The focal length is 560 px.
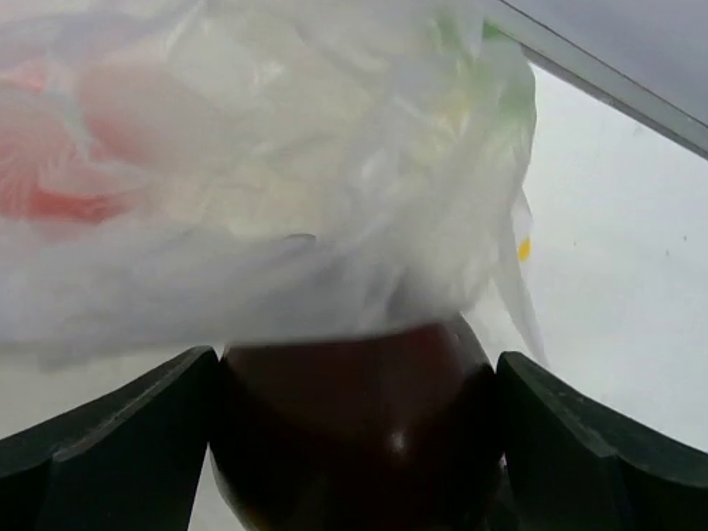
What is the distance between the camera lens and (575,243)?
1.328ft

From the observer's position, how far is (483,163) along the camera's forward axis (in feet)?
1.23

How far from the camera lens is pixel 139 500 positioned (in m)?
0.10

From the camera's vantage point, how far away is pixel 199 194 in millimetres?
292

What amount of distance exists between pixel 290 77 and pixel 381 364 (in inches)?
8.89

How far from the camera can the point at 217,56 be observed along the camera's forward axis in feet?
0.95

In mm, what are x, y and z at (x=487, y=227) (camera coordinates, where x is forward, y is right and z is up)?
(374, 90, 25)

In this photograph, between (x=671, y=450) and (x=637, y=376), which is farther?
(x=637, y=376)

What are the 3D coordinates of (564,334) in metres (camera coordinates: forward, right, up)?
(0.392, 0.152, -0.050)

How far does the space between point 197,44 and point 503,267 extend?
229 mm

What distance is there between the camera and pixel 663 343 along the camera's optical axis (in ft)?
1.41

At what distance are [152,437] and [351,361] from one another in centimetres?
4.2

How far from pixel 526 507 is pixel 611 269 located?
0.34 meters

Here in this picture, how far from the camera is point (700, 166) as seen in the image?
0.47m

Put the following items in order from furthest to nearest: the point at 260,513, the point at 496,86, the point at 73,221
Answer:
1. the point at 496,86
2. the point at 73,221
3. the point at 260,513

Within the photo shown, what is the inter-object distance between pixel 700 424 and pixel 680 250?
0.14 meters

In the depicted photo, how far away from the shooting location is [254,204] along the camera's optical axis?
11.81 inches

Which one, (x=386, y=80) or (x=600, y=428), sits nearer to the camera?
(x=600, y=428)

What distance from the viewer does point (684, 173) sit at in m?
0.46

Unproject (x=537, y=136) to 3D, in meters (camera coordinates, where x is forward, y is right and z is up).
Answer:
(0.400, 0.132, 0.092)

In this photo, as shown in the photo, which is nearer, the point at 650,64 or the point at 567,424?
the point at 567,424

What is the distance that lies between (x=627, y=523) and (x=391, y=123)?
293 mm

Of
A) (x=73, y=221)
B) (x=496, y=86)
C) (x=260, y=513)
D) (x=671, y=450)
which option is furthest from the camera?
(x=496, y=86)
